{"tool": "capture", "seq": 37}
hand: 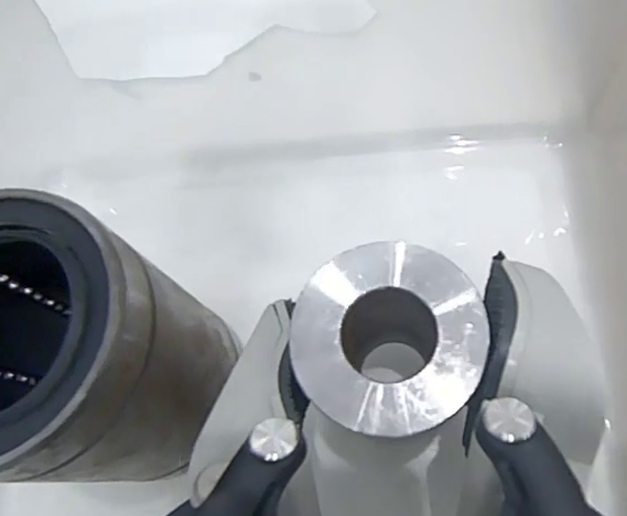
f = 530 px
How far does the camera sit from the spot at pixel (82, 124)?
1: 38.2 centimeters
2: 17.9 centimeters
2

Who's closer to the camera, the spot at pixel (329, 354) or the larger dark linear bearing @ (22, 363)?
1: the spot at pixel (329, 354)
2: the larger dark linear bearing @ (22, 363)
1

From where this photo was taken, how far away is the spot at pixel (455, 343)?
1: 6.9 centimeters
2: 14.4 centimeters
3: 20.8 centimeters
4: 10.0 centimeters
4

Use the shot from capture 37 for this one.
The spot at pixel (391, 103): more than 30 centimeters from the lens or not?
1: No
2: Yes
1

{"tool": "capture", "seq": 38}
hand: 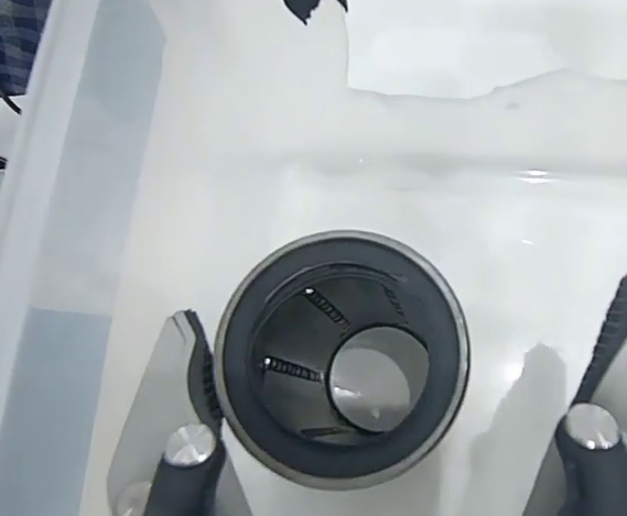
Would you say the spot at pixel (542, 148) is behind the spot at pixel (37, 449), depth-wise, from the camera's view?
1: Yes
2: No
1

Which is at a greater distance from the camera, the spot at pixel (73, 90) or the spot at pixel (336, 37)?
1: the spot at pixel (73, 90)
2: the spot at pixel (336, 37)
2

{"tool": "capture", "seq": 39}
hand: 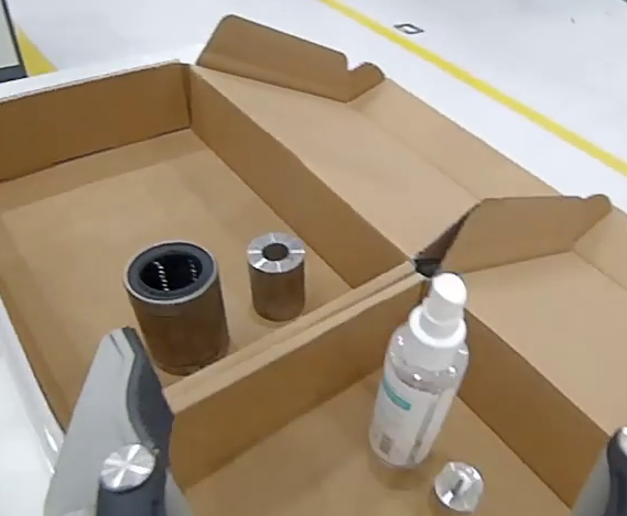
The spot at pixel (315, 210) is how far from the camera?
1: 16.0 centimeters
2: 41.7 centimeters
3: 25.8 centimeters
2

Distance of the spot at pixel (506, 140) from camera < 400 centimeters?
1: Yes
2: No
1

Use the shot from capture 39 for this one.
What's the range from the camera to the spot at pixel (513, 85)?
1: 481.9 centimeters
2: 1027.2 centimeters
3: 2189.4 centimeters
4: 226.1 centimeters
4

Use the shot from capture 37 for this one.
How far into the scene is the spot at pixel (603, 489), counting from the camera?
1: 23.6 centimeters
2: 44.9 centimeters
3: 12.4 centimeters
3

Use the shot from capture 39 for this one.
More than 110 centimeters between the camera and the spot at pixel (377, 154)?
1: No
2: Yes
1

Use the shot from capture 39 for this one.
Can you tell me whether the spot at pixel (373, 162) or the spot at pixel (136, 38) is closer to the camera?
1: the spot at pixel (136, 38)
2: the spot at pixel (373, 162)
2

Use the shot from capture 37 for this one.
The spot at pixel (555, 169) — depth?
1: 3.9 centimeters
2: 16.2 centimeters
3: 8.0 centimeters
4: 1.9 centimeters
2

